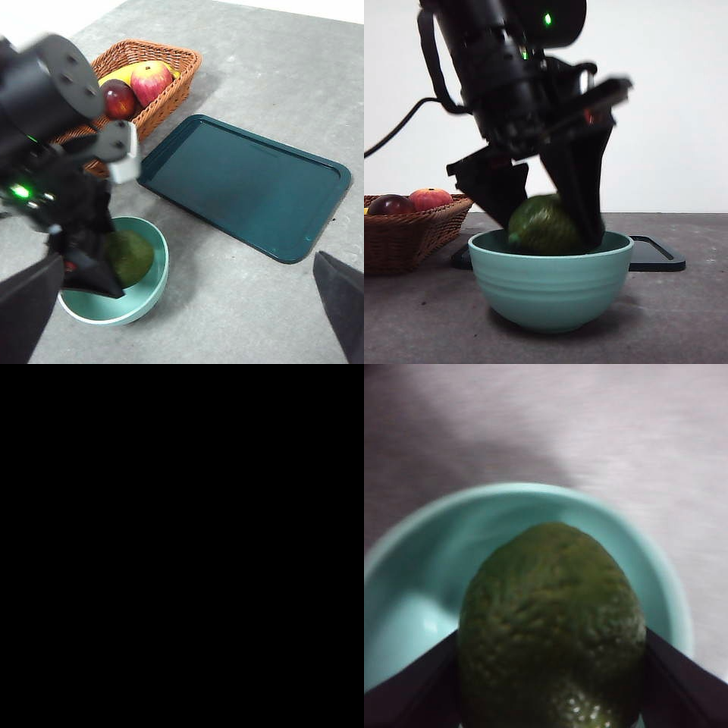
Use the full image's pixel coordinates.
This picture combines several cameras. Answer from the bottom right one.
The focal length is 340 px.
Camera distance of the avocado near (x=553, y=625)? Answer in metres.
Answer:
0.08 metres
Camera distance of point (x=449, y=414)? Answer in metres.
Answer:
0.16 metres
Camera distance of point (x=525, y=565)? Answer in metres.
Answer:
0.09 metres
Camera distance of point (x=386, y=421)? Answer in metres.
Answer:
0.15 metres
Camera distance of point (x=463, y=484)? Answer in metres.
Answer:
0.16 metres
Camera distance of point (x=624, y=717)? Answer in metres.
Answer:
0.08 metres
